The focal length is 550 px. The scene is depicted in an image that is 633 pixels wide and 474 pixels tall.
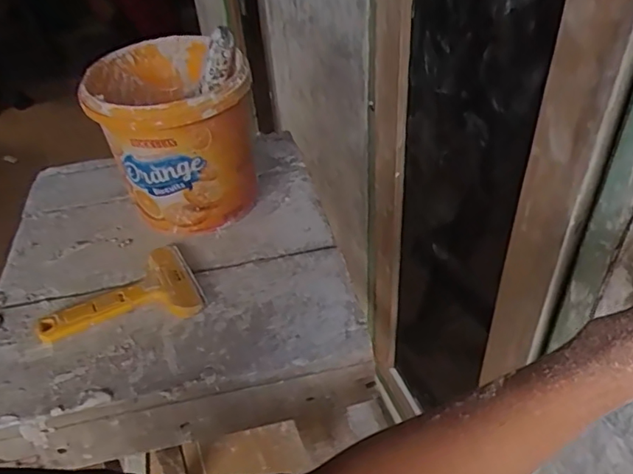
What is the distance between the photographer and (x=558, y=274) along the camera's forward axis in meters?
0.523

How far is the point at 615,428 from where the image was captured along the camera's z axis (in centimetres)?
50.5

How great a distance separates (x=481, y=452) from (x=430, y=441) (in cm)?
3.1

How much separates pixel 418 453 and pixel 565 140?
290 mm

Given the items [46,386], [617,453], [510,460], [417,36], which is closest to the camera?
[510,460]

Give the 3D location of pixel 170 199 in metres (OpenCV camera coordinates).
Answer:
(-0.147, -0.038, 0.557)

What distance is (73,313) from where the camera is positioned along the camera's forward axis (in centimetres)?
49.9

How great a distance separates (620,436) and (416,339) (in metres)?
0.670

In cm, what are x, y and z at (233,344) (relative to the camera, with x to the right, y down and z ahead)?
(-7.3, 9.4, 48.3)

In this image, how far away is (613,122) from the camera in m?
0.417

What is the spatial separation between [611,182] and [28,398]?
499 mm

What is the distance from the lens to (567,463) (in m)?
0.588

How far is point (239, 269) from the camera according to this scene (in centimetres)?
55.6

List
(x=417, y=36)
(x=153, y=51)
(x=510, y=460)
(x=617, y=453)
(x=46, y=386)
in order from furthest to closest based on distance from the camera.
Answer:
1. (x=417, y=36)
2. (x=153, y=51)
3. (x=617, y=453)
4. (x=46, y=386)
5. (x=510, y=460)

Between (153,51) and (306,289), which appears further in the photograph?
(153,51)

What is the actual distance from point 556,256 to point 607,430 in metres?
0.173

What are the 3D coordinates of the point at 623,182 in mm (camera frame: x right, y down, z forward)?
(235, -41, 419)

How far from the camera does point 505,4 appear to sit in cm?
50.3

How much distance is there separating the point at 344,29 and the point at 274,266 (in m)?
0.436

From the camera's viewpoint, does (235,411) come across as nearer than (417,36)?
Yes

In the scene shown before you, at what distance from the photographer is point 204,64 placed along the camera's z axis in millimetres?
562

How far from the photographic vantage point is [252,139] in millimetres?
559
